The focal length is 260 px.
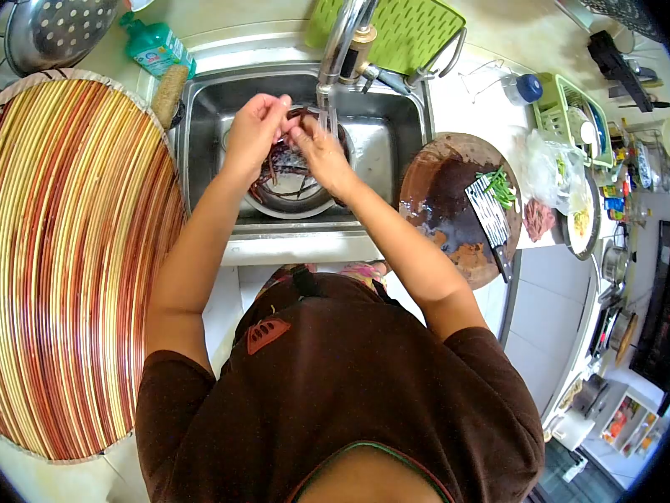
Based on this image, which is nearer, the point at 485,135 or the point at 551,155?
the point at 551,155

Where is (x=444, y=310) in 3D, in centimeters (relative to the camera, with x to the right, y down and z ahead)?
(15.3, 8.3, 32.9)

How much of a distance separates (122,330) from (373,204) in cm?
45.5

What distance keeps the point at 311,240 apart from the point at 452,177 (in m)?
0.354

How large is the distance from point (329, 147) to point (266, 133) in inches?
3.54

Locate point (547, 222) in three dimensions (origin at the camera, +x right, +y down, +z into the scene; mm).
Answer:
(663, -76, 594)

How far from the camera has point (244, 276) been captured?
1.447 meters

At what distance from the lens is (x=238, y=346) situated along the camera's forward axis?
1.017 ft

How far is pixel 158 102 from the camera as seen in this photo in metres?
0.377

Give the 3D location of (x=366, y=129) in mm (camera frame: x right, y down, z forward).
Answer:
(98, -364, 707)

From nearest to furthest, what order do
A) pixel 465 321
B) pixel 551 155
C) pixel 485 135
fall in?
1. pixel 465 321
2. pixel 551 155
3. pixel 485 135

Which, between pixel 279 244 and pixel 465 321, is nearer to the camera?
pixel 465 321

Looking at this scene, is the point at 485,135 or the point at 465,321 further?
the point at 485,135

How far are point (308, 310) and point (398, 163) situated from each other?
584mm

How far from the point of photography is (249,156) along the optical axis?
0.930 ft

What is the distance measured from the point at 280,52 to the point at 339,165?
1.319 feet

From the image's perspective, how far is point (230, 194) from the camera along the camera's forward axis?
0.285 m

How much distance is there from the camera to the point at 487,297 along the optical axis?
1.546 m

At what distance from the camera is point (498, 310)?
60.88 inches

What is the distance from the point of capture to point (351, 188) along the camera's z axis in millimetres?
349

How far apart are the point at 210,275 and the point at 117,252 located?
0.183m

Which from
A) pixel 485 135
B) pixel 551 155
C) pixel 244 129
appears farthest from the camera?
pixel 485 135

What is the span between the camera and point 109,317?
0.274m
